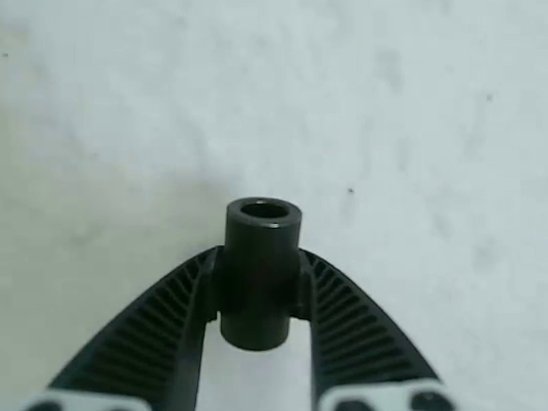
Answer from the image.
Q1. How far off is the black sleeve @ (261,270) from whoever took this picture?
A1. about 11.4 centimeters

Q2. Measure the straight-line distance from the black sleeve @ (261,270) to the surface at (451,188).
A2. about 7.1 centimeters

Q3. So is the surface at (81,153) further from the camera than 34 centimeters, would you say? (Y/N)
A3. N

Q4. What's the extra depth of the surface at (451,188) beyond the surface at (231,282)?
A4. about 2.9 centimeters

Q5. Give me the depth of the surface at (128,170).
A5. about 14.0 centimeters

